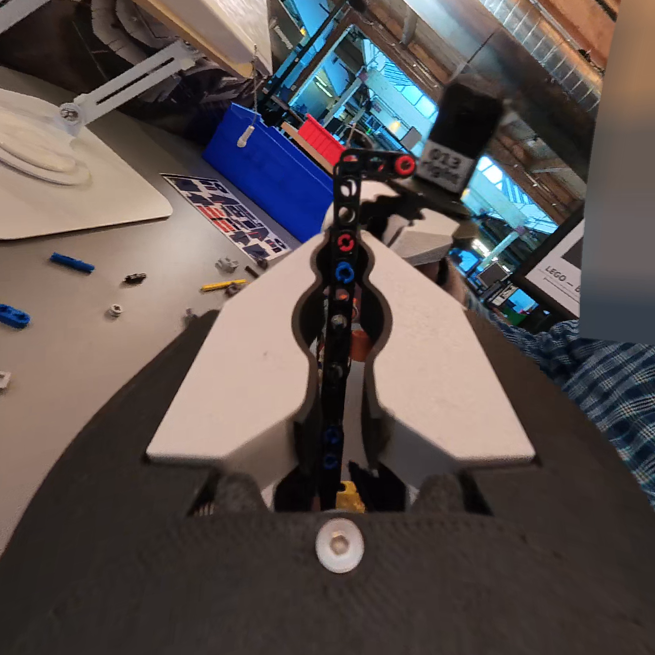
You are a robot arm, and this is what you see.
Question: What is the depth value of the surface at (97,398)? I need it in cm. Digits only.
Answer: 20.4

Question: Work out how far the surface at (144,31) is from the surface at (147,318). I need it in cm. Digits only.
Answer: 39.9

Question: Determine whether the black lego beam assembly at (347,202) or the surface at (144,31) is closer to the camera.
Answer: black lego beam assembly at (347,202)

